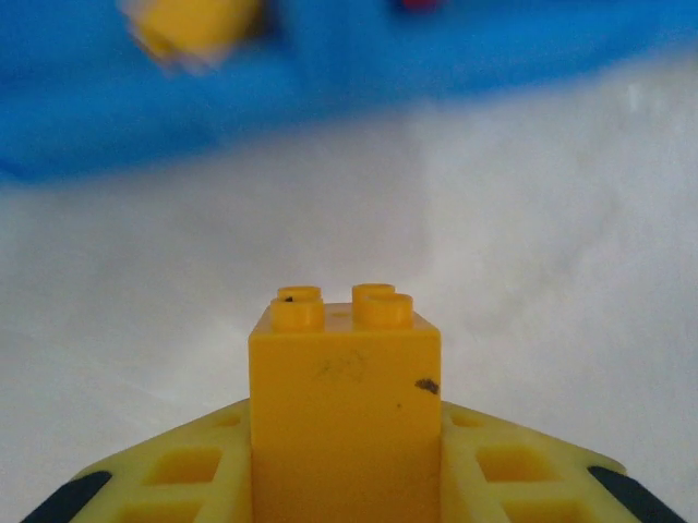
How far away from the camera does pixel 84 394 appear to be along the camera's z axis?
164 mm

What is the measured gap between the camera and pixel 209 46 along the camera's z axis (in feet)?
0.487

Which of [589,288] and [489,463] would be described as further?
[589,288]

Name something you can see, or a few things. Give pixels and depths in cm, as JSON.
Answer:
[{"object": "upright yellow brick", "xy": [346, 404], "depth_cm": 6.9}]

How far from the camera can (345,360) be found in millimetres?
68

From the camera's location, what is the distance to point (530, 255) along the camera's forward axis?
0.610ft

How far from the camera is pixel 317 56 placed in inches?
4.81

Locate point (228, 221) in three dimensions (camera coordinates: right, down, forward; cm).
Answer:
(-4.7, -1.7, 17.6)

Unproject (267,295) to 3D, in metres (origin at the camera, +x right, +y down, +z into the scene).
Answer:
(-0.030, 0.013, 0.174)

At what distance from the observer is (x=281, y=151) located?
0.594 feet

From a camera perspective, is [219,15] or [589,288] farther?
[589,288]

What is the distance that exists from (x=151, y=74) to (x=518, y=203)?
0.151 meters

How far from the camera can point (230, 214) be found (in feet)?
0.578

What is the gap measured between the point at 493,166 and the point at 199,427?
0.533 ft

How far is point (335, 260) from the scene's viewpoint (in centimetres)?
17.8

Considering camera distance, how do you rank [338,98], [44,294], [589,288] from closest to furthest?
[338,98] → [44,294] → [589,288]

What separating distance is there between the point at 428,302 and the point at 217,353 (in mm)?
88

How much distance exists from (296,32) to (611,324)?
17.3 cm
